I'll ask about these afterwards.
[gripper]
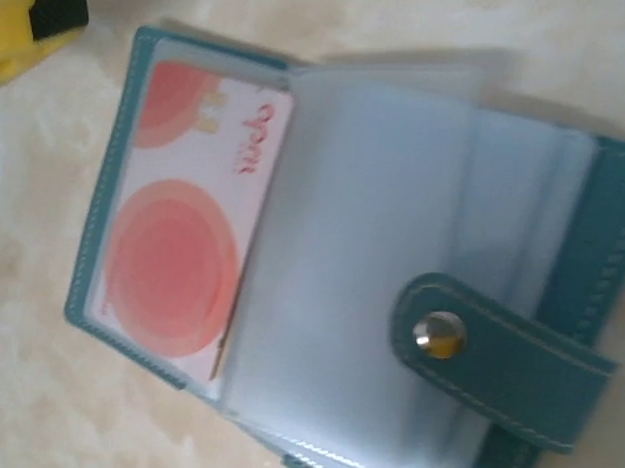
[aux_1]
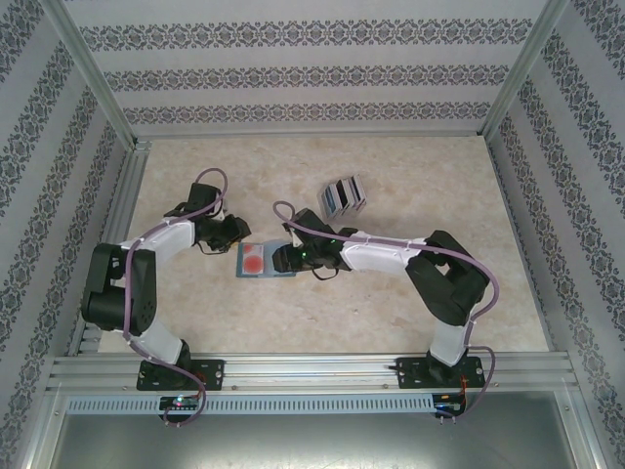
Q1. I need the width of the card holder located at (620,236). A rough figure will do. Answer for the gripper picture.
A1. 11 cm

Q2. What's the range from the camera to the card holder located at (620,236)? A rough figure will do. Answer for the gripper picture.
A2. 11 cm

